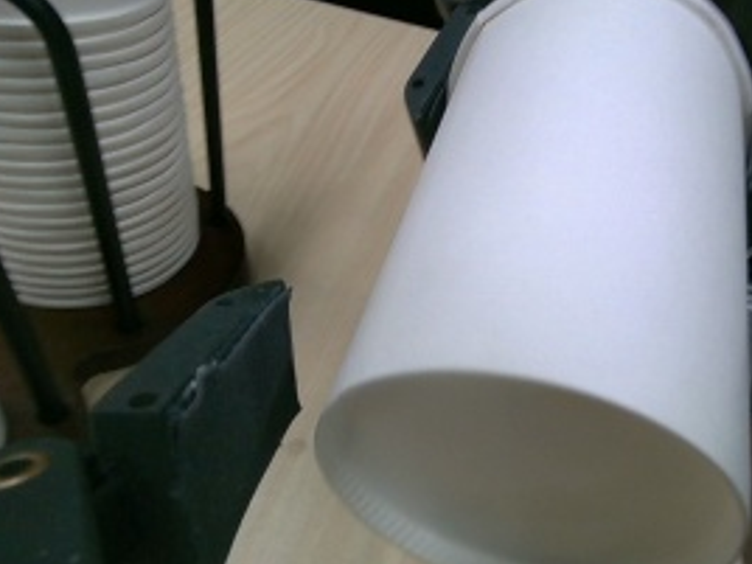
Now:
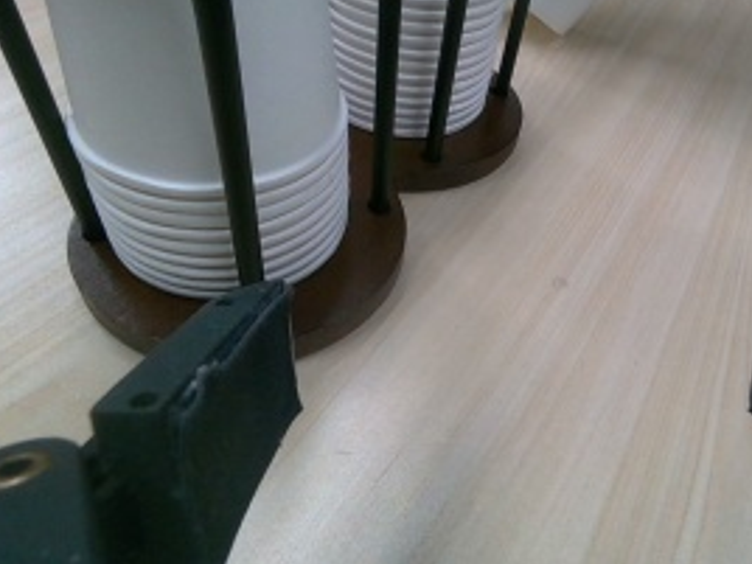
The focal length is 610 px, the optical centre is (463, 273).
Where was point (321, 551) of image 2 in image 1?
out of view
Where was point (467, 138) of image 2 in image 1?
[175, 290]
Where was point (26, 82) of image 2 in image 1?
out of view
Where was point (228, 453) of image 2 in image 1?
on the gripper
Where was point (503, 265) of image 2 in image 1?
hidden
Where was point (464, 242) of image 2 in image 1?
hidden
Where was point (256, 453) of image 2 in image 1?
on the gripper
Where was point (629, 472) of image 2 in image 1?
out of view
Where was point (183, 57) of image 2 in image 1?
out of view
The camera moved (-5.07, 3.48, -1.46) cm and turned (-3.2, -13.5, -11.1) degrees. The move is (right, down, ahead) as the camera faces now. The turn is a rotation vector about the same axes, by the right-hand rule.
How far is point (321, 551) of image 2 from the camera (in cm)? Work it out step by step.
Match in image 1: out of view, so can't triangulate
Depth ≈ 14.8 cm
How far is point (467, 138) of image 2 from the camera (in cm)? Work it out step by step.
Match in image 1: (175, 290)
Lens distortion: small
Without the rotation = (175, 290) rotated by (3.2, 13.5, 11.1) degrees = (340, 218)
Shift in x = 340 − 467 = -127 px
Pixels from centre = 340 − 463 = -123 px
Depth = (focal length × move right − pixels from centre × move ahead) ÷ shift = (610 × (-5.07) − (-123) × (-1.46)) ÷ (-127) = (-3092.7 − 179.58) ÷ (-127) = -3272.28 ÷ (-127) = 25.8 cm
